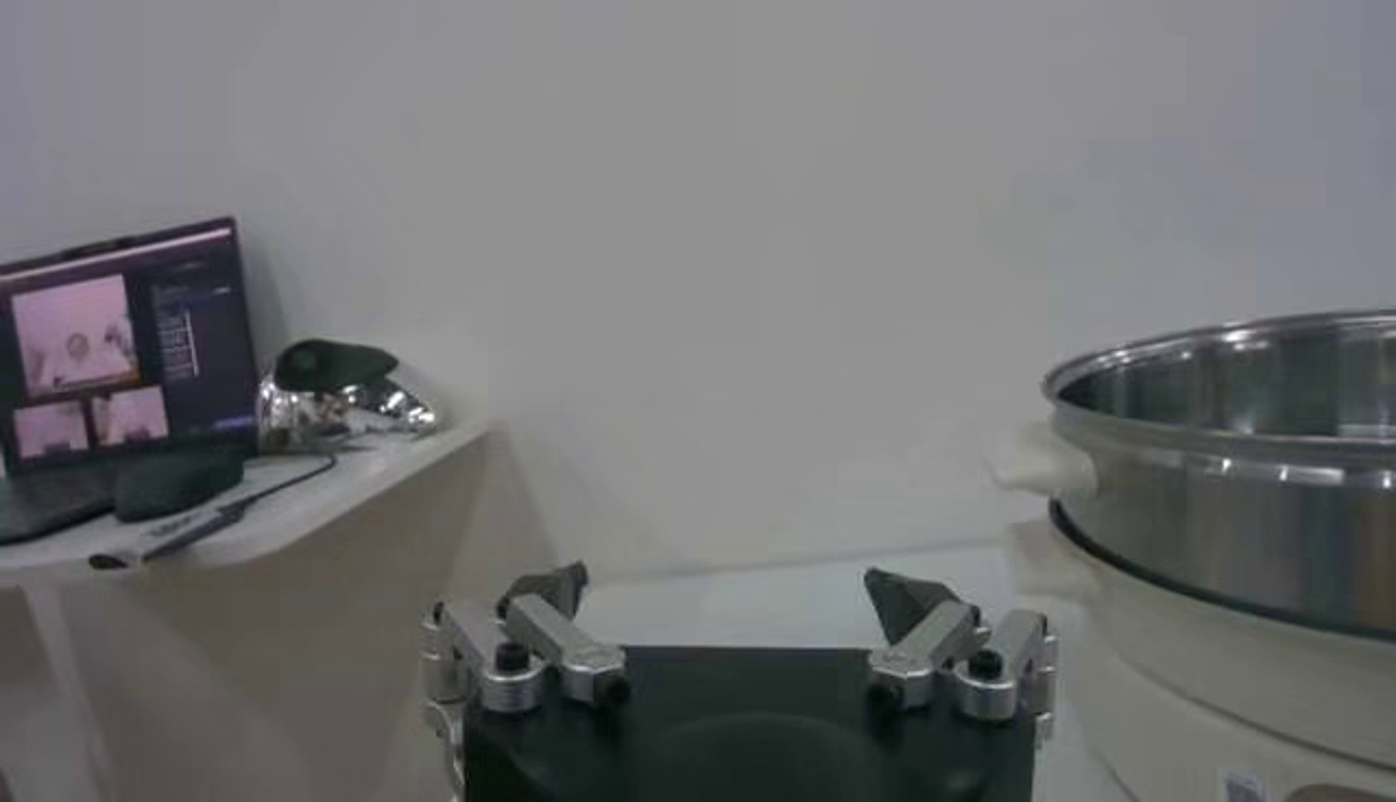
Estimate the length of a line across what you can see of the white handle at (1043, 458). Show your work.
Physical size ≈ 4.9 cm
Edges: (987, 458), (1089, 458)
Size in the image = 1089 − 987 = 102 px
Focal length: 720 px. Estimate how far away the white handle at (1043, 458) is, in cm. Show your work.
Depth = focal length × physical size ÷ size in the image = 720 × 4.9 ÷ 102 = 34.6 cm
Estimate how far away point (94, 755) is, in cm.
97.8
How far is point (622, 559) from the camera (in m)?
0.792
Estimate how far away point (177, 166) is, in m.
0.798
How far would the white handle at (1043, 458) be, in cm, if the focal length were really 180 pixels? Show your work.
Depth = focal length × physical size ÷ size in the image = 180 × 4.9 ÷ 102 = 8.6 cm
